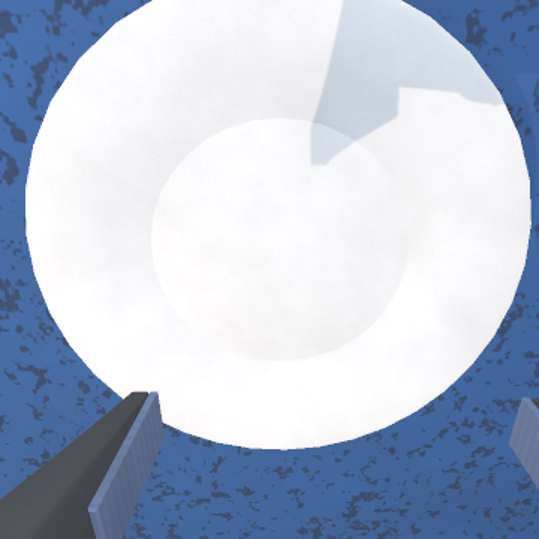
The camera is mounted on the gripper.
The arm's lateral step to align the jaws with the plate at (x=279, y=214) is 1.8 cm left.
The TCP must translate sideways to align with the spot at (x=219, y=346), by 5.1 cm left.
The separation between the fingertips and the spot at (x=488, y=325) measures 12.5 cm.
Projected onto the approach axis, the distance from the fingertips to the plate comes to 10.2 cm.
